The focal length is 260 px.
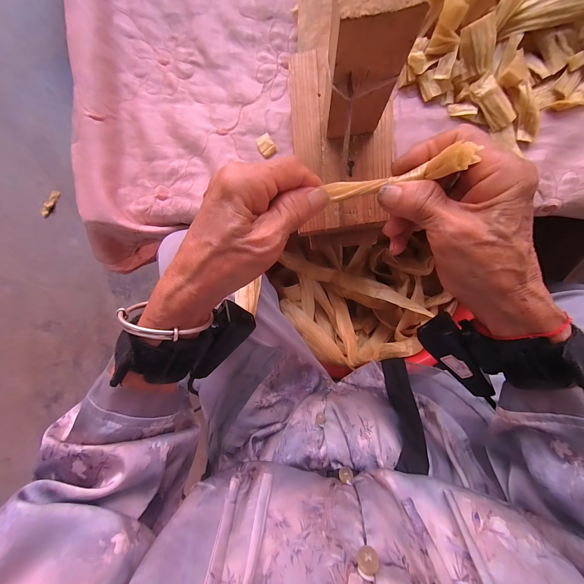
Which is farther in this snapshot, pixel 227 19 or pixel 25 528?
pixel 227 19

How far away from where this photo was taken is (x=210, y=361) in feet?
0.740

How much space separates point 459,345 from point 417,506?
11.5cm

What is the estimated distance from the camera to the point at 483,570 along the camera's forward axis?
0.135m

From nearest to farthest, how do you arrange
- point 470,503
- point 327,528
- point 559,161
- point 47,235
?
point 327,528
point 470,503
point 559,161
point 47,235

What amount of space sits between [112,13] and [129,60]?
0.043 metres

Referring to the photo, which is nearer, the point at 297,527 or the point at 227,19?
the point at 297,527

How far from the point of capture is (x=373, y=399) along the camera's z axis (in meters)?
0.294

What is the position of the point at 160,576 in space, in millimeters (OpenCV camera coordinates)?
(-69, 150, 139)

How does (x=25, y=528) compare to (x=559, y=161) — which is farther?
(x=559, y=161)

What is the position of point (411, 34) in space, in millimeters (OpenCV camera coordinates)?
(62, -133, 135)

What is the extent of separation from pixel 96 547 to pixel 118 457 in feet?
0.147

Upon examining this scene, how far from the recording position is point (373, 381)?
0.344m

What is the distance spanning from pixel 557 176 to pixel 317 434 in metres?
0.340

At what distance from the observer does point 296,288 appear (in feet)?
1.235

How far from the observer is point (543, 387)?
0.537ft

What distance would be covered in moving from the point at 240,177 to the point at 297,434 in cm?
24.2

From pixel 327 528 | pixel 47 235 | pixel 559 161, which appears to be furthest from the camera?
pixel 47 235

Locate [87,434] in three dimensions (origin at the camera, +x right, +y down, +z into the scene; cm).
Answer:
(-13.1, 9.1, 16.7)

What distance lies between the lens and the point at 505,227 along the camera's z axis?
0.142 metres

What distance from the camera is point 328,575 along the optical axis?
0.123 metres

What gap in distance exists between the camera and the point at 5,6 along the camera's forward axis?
25.20 inches
